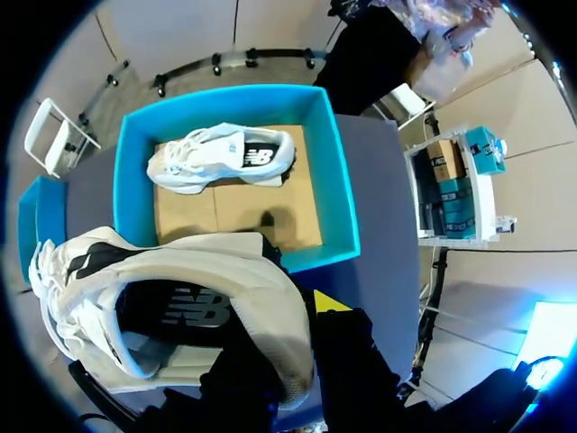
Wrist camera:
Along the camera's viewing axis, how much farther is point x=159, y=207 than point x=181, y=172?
4.7 centimetres
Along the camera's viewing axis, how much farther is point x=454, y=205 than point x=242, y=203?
63.4 centimetres
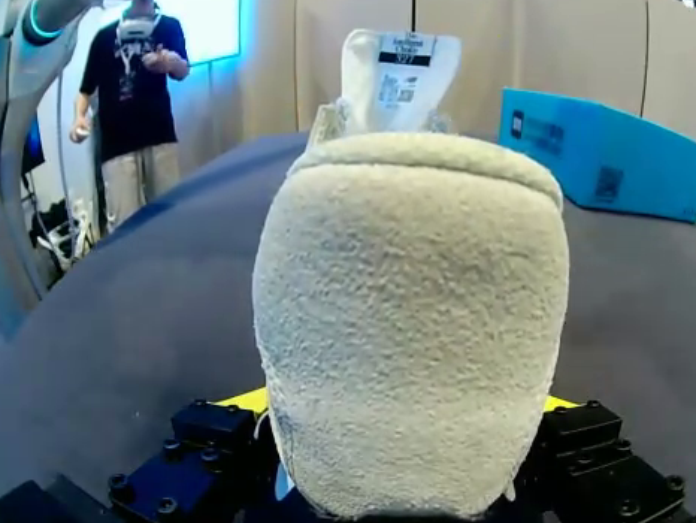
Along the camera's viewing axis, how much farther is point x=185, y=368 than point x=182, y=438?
9.6 centimetres
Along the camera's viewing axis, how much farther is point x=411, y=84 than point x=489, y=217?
11.8 centimetres
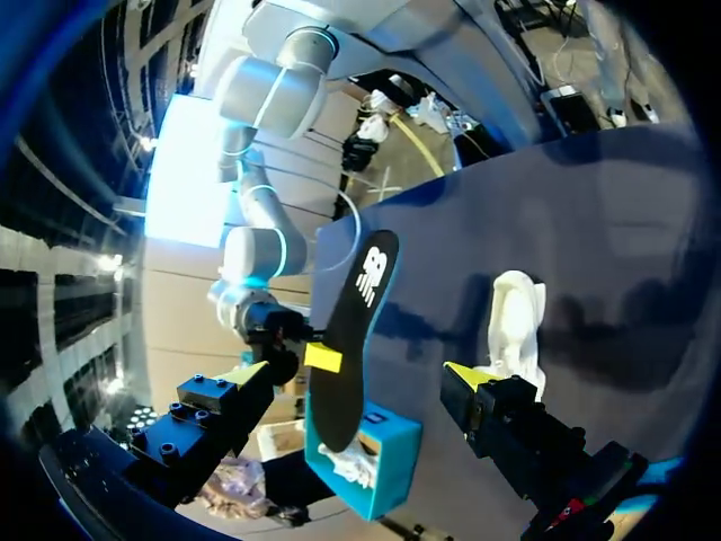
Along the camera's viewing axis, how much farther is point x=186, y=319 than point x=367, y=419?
123.0 centimetres
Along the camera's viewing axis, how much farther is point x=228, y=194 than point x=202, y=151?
28.9 centimetres
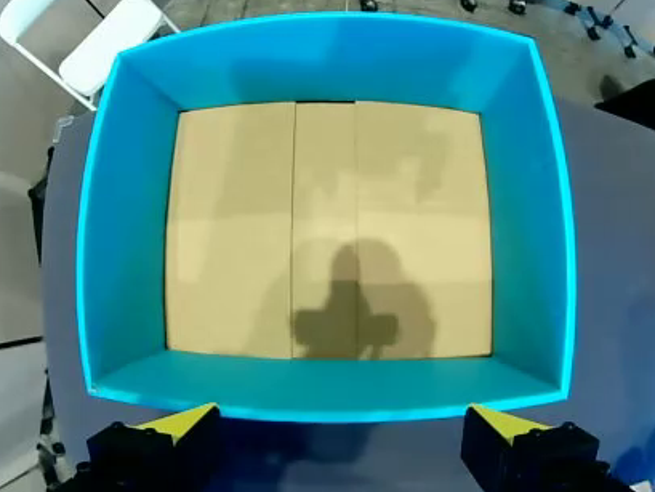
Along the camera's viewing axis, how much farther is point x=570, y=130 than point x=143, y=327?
5.5 centimetres
